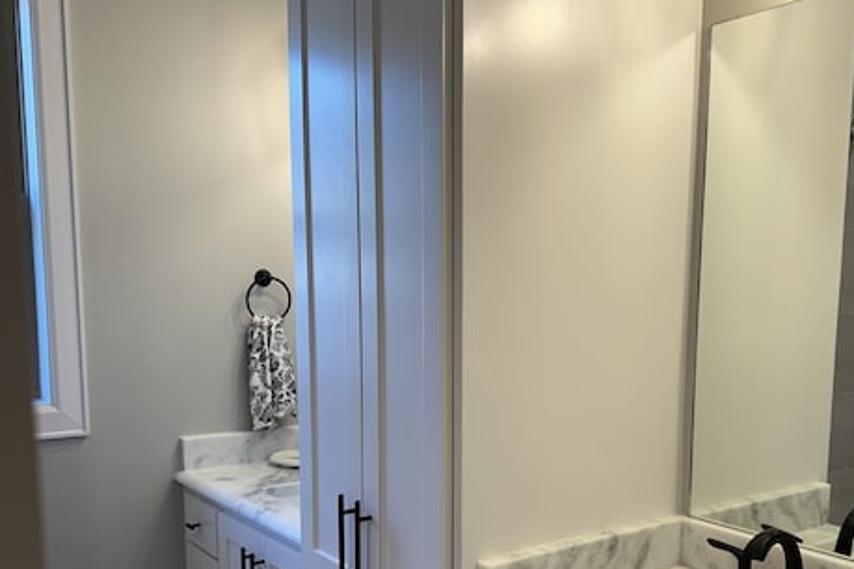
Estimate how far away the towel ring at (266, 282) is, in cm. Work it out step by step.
Opposite edges: (257, 269), (285, 317)
True size ≈ 19.8 cm
Size in pixels = √((285 - 257)² + (317 - 269)²) = 56 px
Focal length ≈ 790 px
Distance = focal length · true size / size in pixels = 790 · 19.8 / 56 = 279.3 cm
